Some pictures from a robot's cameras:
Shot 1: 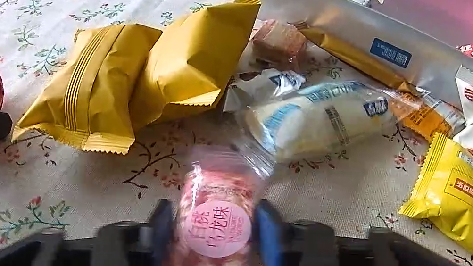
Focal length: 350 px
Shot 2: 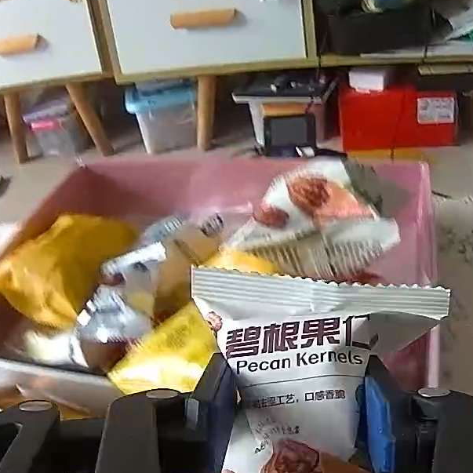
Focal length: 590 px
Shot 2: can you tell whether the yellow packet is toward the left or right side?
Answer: left
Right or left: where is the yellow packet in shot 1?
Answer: right
